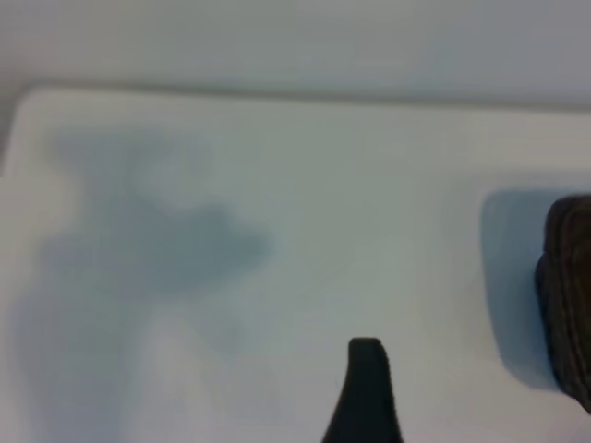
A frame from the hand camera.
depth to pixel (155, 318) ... 43cm
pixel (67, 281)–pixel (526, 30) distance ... 49cm
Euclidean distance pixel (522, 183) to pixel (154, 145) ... 38cm
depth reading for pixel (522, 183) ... 49cm
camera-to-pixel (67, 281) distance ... 43cm
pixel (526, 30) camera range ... 46cm
